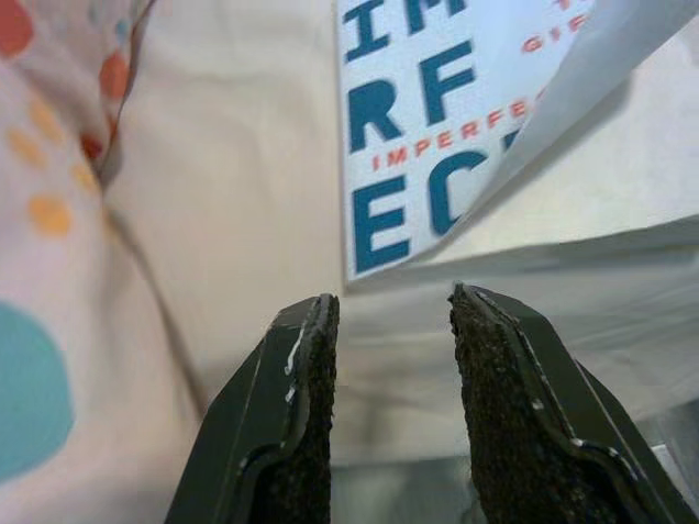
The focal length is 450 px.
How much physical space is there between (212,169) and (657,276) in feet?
0.672

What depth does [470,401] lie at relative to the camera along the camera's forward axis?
0.317ft

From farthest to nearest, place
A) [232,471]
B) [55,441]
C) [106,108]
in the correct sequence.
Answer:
[106,108]
[55,441]
[232,471]

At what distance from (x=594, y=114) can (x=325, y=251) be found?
4.45 inches

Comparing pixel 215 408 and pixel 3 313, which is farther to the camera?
pixel 3 313

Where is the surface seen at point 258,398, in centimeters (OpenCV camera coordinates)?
(-1.4, 2.1, 6.9)

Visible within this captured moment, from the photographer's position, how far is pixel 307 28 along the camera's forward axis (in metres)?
0.249

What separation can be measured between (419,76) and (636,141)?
3.73 inches

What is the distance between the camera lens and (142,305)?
16.0 centimetres

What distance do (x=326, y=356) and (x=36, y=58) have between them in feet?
0.670

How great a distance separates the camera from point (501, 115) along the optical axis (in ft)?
0.575

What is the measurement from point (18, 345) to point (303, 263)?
103 mm

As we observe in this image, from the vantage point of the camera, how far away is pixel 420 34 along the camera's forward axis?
0.210 metres

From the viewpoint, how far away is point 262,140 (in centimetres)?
22.6

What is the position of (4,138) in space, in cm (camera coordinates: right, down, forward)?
(-11.1, -4.0, 14.2)

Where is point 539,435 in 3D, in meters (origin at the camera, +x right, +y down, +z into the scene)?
(0.027, 0.025, 0.063)

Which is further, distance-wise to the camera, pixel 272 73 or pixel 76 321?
pixel 272 73

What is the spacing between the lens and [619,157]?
0.488 ft

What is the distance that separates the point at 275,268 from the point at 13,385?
0.102 m

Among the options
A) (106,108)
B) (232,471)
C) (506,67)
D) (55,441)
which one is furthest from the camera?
(106,108)

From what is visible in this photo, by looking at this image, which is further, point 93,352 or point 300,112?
point 300,112

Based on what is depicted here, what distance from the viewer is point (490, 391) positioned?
0.082 m

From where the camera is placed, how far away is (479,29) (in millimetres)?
194
